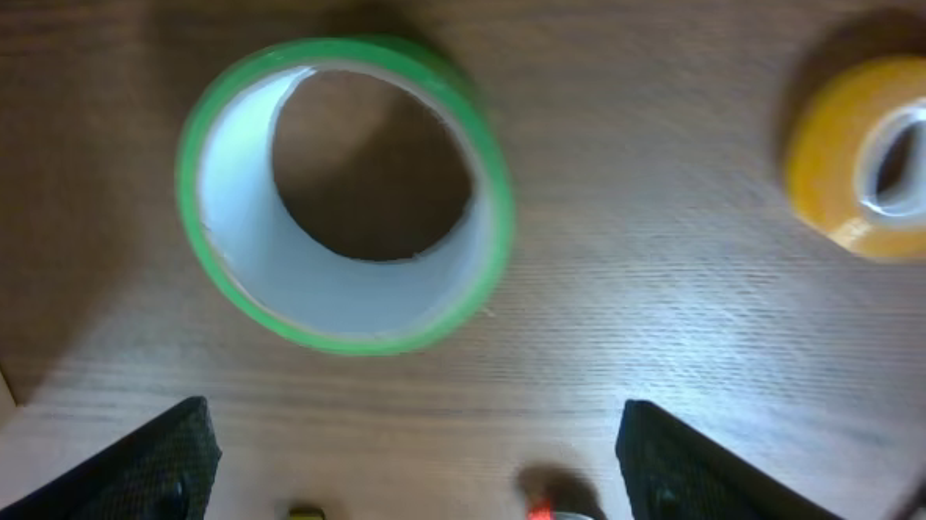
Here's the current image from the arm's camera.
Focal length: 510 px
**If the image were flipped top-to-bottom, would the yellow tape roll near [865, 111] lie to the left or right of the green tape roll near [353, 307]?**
Right.

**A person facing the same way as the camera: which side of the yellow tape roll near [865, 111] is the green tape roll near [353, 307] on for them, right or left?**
Left.

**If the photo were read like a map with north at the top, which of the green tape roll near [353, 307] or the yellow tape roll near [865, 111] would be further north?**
The yellow tape roll.

